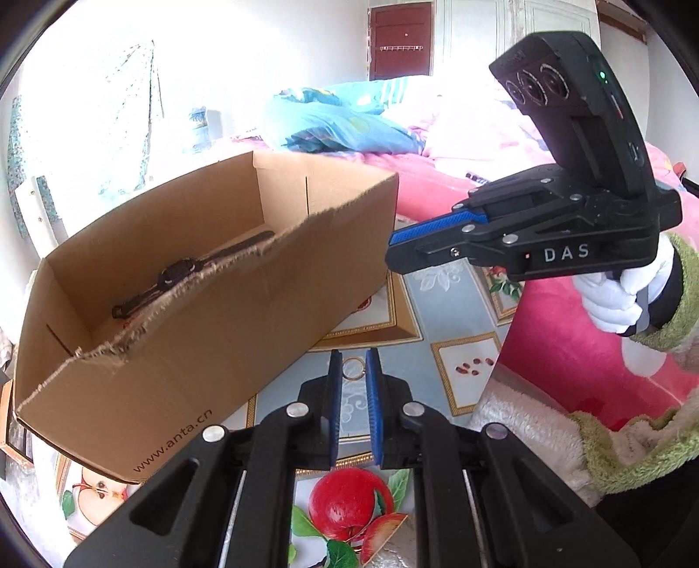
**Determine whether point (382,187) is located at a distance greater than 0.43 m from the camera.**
Nope

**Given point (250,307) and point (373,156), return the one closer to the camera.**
Point (250,307)

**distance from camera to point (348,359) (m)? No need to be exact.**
0.19 m

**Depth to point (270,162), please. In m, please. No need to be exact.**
0.27 m

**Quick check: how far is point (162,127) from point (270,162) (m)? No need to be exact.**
1.84 m

